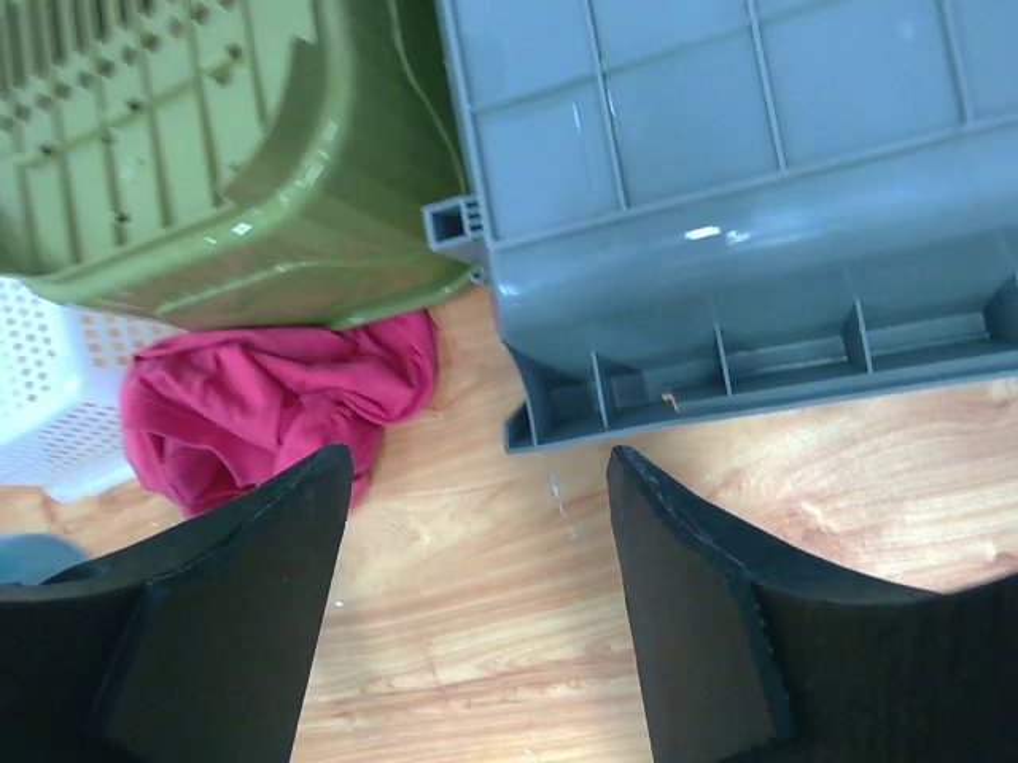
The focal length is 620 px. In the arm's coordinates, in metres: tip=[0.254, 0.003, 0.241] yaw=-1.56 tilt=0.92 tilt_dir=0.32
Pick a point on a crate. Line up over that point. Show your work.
Crate: at (220, 162)
Going straight down, the gripper lands at: (599, 422)
Offset right in the image ~ -0.158 m
Offset up in the image ~ 0.115 m
Image right, in the arm's axes = (cos(yaw), sin(yaw)) = (cos(-1.56), sin(-1.56)) = (0.011, -1.000)
Image up, in the arm's axes = (-sin(yaw), cos(yaw)) = (1.000, 0.011)
Move = offset right * image right + offset up * image up = -0.158 * (0.011, -1.000) + 0.115 * (1.000, 0.011) = (0.113, 0.159) m
New position = tip + move = (0.254, 0.003) + (0.113, 0.159) = (0.367, 0.162) m
Length of the move = sqrt(0.113**2 + 0.159**2) = 0.195 m
Lined up already (within 0.02 m)? 0.195 >= 0.02, so no
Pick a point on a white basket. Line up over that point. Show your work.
White basket: at (66, 356)
Going straight down, the gripper lands at: (599, 422)
Offset right in the image ~ -0.357 m
Offset up in the image ~ 0.032 m
Image right, in the arm's axes = (cos(yaw), sin(yaw)) = (cos(-1.56), sin(-1.56)) = (0.011, -1.000)
Image up, in the arm's axes = (-sin(yaw), cos(yaw)) = (1.000, 0.011)
Move = offset right * image right + offset up * image up = -0.357 * (0.011, -1.000) + 0.032 * (1.000, 0.011) = (0.028, 0.357) m
New position = tip + move = (0.254, 0.003) + (0.028, 0.357) = (0.282, 0.360) m
Length of the move = sqrt(0.028**2 + 0.357**2) = 0.358 m
Lined up already (within 0.02 m)? 0.358 >= 0.02, so no
